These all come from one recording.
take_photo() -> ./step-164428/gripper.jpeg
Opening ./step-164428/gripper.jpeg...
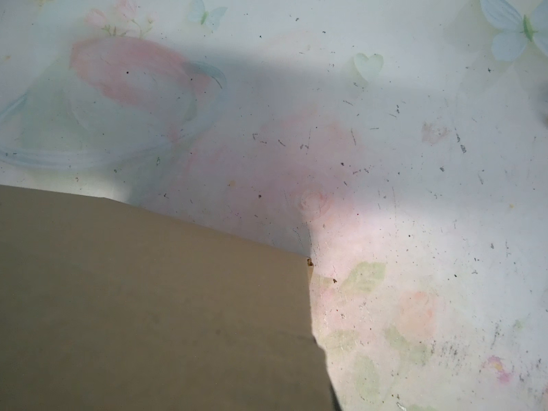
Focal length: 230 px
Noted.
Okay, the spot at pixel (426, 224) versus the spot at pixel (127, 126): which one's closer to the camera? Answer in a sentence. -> Of the spot at pixel (426, 224) and the spot at pixel (127, 126), the lower depth value goes to the spot at pixel (426, 224).
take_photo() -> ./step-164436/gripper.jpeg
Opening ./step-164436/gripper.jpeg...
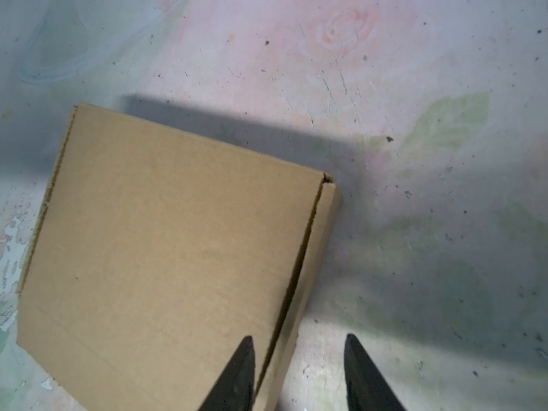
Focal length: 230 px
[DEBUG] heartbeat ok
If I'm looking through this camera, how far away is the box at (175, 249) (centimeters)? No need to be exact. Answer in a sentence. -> Seen from the camera, the box at (175, 249) lies at a depth of 14 centimeters.
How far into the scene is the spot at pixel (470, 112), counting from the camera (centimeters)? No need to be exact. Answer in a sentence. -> The spot at pixel (470, 112) sits 12 centimeters from the camera.
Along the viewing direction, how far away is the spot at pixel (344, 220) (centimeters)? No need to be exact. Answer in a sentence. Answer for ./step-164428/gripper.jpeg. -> The photo places the spot at pixel (344, 220) at a depth of 24 centimeters.
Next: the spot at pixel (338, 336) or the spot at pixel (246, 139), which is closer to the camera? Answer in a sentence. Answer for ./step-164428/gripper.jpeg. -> Checking the spot at pixel (338, 336) against the spot at pixel (246, 139), the one with less depth is the spot at pixel (338, 336).
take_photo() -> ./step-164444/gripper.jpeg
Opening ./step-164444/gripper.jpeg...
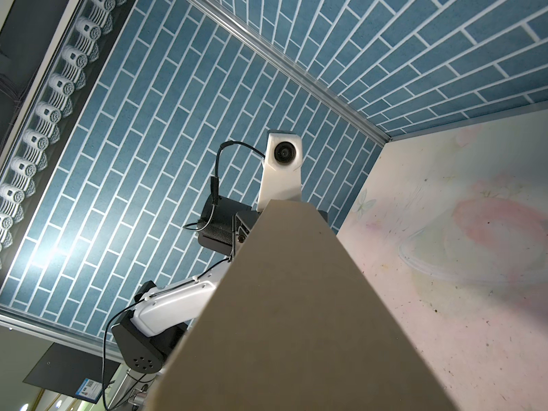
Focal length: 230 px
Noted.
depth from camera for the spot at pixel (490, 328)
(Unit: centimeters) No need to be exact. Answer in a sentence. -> Measured from the camera, the spot at pixel (490, 328) is 27 centimeters away.
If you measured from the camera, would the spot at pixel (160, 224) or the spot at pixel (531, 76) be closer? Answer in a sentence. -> Of the spot at pixel (531, 76) and the spot at pixel (160, 224), the one nearer the lens is the spot at pixel (531, 76).
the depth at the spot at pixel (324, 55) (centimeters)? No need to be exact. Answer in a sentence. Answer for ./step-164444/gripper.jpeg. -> The estimated depth of the spot at pixel (324, 55) from the camera is 61 centimeters.
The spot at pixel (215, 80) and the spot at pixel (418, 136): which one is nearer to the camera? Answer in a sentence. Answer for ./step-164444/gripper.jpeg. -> Between the spot at pixel (418, 136) and the spot at pixel (215, 80), the nearer to the camera turns out to be the spot at pixel (418, 136).
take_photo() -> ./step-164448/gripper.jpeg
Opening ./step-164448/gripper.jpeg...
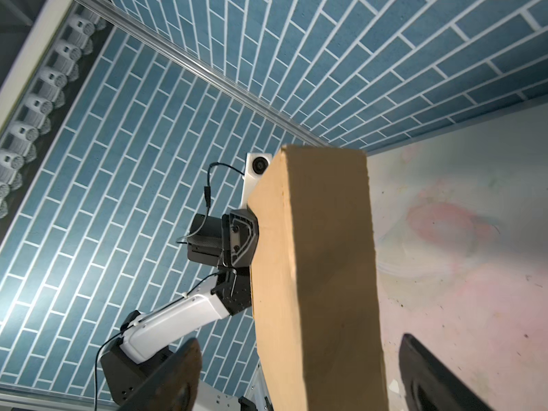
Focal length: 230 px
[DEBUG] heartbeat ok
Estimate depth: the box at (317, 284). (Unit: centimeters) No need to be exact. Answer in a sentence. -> The z-distance from the camera to the box at (317, 284) is 10 centimeters.
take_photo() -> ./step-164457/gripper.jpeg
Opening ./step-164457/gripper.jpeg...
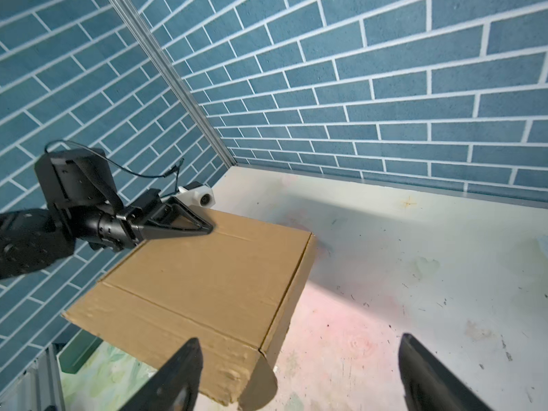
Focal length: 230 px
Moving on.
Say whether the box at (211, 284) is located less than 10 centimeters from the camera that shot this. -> No
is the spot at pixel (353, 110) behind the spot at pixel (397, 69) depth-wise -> Yes
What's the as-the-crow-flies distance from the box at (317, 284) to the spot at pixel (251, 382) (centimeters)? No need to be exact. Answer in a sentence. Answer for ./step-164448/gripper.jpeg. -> From the box at (317, 284) to the spot at pixel (251, 382) it is 95 centimeters.
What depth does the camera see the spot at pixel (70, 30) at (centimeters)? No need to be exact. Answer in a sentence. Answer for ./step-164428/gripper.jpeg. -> The camera is separated from the spot at pixel (70, 30) by 31 centimeters.
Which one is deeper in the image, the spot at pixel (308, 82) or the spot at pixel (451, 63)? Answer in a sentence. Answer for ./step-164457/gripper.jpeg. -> Between the spot at pixel (451, 63) and the spot at pixel (308, 82), the greater distance from the camera belongs to the spot at pixel (308, 82).
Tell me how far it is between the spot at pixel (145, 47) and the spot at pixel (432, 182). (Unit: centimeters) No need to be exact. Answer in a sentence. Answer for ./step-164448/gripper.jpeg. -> The distance from the spot at pixel (145, 47) to the spot at pixel (432, 182) is 88 centimeters.
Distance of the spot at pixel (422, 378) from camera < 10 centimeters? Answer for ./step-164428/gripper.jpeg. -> No
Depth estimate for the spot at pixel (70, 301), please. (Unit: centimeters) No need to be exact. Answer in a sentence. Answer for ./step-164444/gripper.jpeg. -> The estimated depth of the spot at pixel (70, 301) from the camera is 77 centimeters.
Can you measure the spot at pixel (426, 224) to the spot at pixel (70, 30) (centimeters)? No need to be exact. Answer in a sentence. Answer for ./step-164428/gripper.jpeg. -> Between the spot at pixel (426, 224) and the spot at pixel (70, 30), the distance is 46 centimeters.
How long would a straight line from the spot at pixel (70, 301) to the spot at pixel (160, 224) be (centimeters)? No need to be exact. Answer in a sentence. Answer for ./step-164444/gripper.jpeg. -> The 3D distance between the spot at pixel (70, 301) and the spot at pixel (160, 224) comes to 35 centimeters.
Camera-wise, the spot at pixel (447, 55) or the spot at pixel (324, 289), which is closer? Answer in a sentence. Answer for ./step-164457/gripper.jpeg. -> Looking at the spot at pixel (447, 55) and the spot at pixel (324, 289), the camera sits closer to the spot at pixel (447, 55).
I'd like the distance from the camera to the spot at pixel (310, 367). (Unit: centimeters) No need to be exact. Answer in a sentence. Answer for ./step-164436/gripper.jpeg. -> The camera depth at the spot at pixel (310, 367) is 14 centimeters.
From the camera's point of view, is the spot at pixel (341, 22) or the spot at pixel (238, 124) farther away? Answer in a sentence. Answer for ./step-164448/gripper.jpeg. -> Of the spot at pixel (238, 124) and the spot at pixel (341, 22), the more remote from the camera is the spot at pixel (238, 124).
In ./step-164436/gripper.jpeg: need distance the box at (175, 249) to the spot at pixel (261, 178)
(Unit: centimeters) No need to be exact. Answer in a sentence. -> The distance from the box at (175, 249) to the spot at pixel (261, 178) is 6 centimeters.
